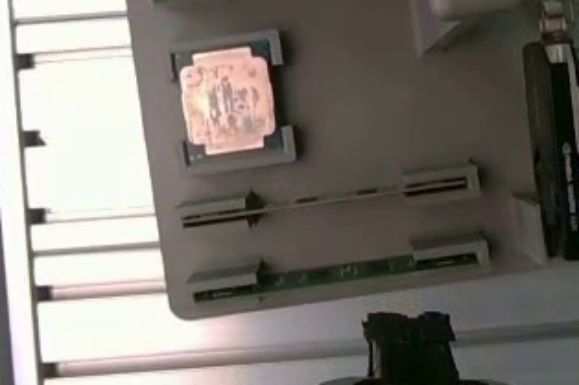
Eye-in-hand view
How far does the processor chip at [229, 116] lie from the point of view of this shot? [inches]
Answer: 13.8
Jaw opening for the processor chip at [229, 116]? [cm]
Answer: 4.3
